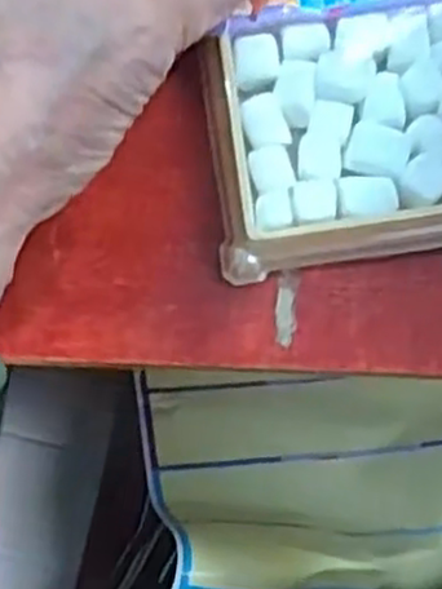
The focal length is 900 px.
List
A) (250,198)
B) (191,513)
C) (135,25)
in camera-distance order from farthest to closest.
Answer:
(191,513), (250,198), (135,25)

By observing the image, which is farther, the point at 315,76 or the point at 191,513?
the point at 191,513

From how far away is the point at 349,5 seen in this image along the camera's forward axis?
244 millimetres

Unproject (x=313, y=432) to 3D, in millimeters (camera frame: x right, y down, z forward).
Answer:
(42, 62, 402)

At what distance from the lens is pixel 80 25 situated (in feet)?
0.61

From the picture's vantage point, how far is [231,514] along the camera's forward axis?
0.37m

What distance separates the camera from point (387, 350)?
236mm

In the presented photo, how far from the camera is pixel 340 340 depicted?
0.778ft

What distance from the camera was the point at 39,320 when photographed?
0.24 metres

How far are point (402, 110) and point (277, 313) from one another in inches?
2.37

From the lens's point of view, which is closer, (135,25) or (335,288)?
(135,25)

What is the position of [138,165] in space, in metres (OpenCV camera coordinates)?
(-0.022, -0.034, 0.251)

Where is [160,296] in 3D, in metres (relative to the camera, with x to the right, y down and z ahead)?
(-0.016, 0.001, 0.245)

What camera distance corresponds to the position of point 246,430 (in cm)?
39.9

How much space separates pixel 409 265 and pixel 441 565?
0.616 ft

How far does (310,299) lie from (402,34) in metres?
0.07

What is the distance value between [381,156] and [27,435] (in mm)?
442

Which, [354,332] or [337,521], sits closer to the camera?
[354,332]

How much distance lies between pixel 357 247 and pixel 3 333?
96 millimetres

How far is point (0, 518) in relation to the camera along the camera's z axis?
611 millimetres

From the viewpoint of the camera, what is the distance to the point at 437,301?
0.24 m

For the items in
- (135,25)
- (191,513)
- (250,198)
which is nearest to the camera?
(135,25)

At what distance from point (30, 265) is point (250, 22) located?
0.09m
